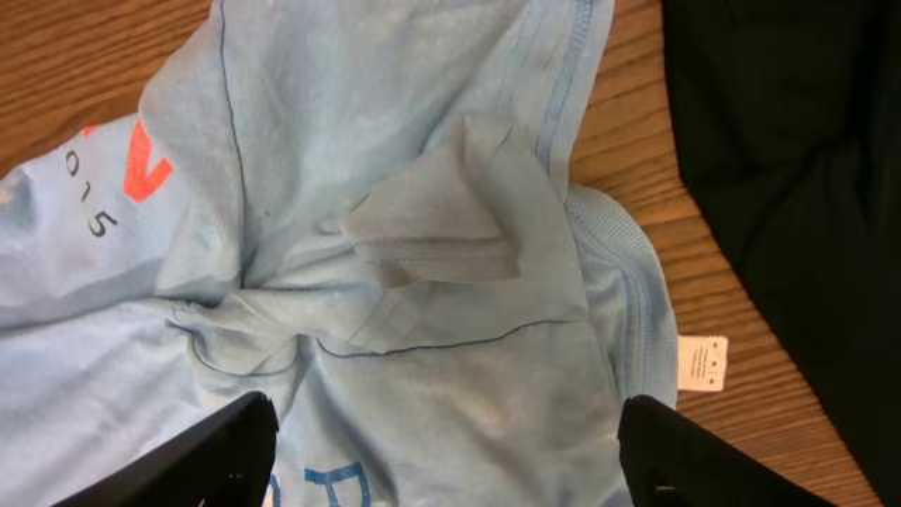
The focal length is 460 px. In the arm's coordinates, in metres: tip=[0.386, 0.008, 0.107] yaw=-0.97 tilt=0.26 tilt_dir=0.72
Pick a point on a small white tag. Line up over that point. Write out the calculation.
Small white tag: pixel (701, 349)
Spot straight below the gripper: (454, 295)
Error right in the image ≈ 0.112 m
Error up in the image ≈ -0.027 m
Image right, in the arm's axes = (cos(yaw), sin(yaw)) = (cos(-0.97), sin(-0.97)) = (0.565, -0.825)
Image up, in the arm's axes = (-sin(yaw), cos(yaw)) = (0.825, 0.565)
Move = error right × image right + error up × image up = 0.112 × (0.565, -0.825) + (-0.027) × (0.825, 0.565) = (0.041, -0.108) m
New position = tip + move = (0.386, 0.008) + (0.041, -0.108) = (0.427, -0.100) m
Distance to move = √(0.041² + (-0.108)²) = 0.116 m
Lined up already (within 0.02 m)? 0.116 ≥ 0.02, so no
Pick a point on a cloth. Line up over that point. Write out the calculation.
Cloth: pixel (314, 238)
Spot straight below the gripper: (454, 295)
Error right in the image ≈ -0.059 m
Error up in the image ≈ 0.024 m
Image right, in the arm's axes = (cos(yaw), sin(yaw)) = (cos(-0.97), sin(-0.97)) = (0.565, -0.825)
Image up, in the arm's axes = (-sin(yaw), cos(yaw)) = (0.825, 0.565)
Move = error right × image right + error up × image up = -0.059 × (0.565, -0.825) + 0.024 × (0.825, 0.565) = (-0.014, 0.062) m
New position = tip + move = (0.386, 0.008) + (-0.014, 0.062) = (0.372, 0.070) m
Distance to move = √((-0.014)² + 0.062²) = 0.064 m
Lined up already (within 0.02 m)? 0.064 ≥ 0.02, so no
